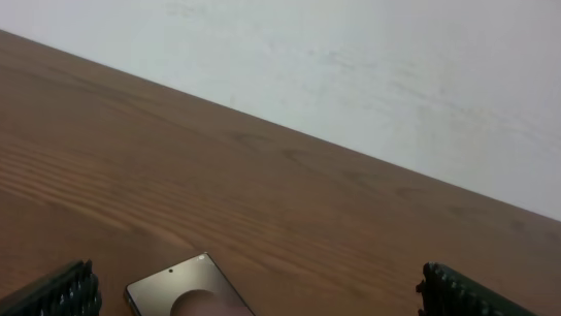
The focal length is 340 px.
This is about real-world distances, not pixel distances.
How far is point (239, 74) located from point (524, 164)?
0.58 metres

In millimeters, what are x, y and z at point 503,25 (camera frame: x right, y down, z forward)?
(352, -209, 544)

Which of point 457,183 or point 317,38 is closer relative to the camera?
point 317,38

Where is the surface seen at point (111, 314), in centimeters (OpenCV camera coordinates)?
(-12.2, 11.3, 23.3)

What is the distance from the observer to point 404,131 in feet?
2.07

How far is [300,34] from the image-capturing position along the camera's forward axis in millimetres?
541

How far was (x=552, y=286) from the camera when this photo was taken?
1.614 ft

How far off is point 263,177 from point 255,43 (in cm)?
23.0

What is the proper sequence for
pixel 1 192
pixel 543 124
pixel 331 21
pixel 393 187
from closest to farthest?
pixel 1 192, pixel 331 21, pixel 393 187, pixel 543 124

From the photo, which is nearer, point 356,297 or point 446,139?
point 356,297

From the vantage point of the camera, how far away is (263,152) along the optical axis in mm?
517

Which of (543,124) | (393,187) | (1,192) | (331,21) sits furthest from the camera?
(543,124)

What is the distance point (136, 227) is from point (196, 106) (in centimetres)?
30.2

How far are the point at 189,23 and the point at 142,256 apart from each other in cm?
38.9

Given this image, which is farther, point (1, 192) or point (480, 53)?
point (480, 53)

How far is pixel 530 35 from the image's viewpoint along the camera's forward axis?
0.55 meters

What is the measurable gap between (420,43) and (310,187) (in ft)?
0.98

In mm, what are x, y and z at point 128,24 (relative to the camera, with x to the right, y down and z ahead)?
(-246, -215, 530)

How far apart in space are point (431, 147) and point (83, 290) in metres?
0.66

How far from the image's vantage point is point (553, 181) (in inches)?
27.27

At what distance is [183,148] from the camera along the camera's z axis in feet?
1.47

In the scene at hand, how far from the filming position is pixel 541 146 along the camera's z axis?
2.134ft

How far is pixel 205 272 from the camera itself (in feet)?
0.92
